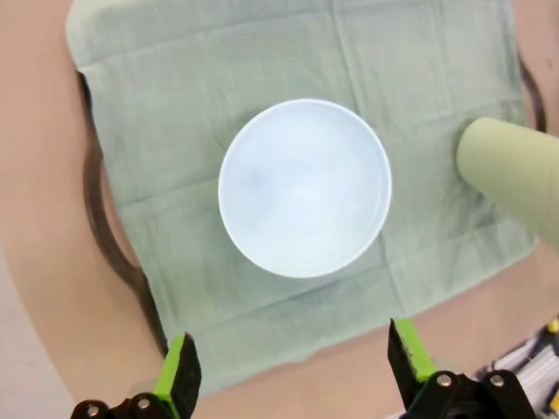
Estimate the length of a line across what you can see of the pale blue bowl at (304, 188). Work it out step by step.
Actual size ≈ 12.8 cm
Opposite edges: (304, 98), (304, 277)
Size in the image = 277 - 98 = 179 px
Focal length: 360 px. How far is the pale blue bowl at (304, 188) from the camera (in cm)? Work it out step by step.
Depth = focal length * actual size / size in the image = 360 * 12.8 / 179 = 25.7 cm
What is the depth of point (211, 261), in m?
0.271
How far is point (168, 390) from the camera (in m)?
0.099
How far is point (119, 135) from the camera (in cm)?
23.6
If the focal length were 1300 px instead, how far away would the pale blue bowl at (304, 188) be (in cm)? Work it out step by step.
Depth = focal length * actual size / size in the image = 1300 * 12.8 / 179 = 93.0 cm
